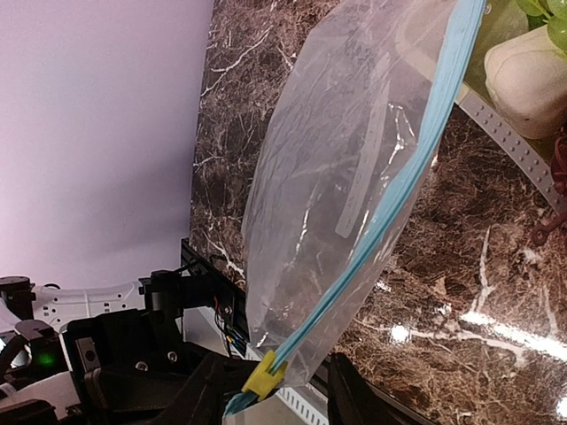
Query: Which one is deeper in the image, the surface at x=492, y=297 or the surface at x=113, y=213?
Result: The surface at x=113, y=213.
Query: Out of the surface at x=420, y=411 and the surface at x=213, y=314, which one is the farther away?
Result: The surface at x=213, y=314.
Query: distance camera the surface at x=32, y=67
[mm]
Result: Around 460 millimetres.
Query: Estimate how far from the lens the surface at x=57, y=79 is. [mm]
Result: Around 500 millimetres.
